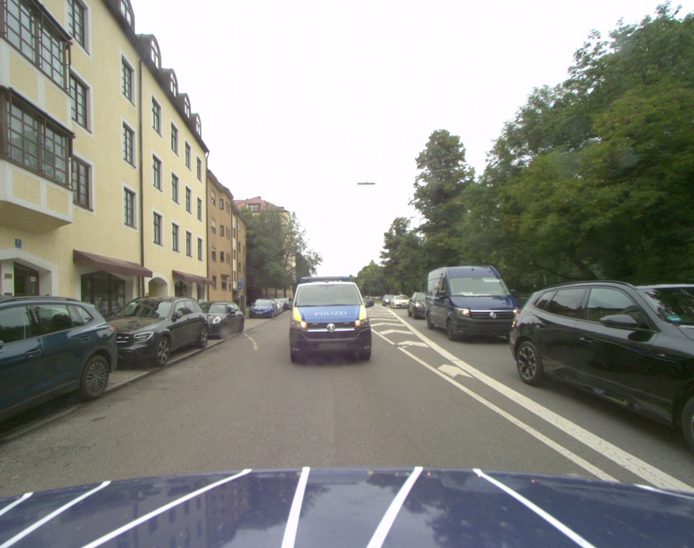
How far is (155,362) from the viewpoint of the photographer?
22.5ft

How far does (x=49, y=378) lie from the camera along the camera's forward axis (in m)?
3.81

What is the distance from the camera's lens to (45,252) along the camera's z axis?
10004 mm

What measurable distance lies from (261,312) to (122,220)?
1124 cm

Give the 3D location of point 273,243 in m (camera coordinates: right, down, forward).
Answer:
(-11.99, -4.76, 52.42)

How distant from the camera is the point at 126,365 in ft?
20.9

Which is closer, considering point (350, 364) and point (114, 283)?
point (350, 364)

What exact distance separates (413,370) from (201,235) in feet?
81.6

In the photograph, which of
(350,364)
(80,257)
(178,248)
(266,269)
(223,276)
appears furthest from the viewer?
(266,269)

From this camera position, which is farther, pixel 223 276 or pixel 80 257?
pixel 223 276

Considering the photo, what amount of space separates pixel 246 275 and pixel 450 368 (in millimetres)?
44977

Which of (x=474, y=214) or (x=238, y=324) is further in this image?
(x=474, y=214)

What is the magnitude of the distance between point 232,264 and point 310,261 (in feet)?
79.8

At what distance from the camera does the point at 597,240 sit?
783 inches

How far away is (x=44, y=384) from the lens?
3.73m

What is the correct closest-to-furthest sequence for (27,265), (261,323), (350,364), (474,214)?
(350,364)
(27,265)
(261,323)
(474,214)

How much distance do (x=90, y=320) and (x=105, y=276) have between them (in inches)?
459

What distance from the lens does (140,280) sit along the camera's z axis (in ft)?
53.2

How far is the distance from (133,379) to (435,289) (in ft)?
35.6

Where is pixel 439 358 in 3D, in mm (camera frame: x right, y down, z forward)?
(2266, 2159, 8565)

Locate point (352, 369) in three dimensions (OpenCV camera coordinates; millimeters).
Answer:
(71, 2122, 7273)

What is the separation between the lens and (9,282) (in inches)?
347

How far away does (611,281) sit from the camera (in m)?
20.2
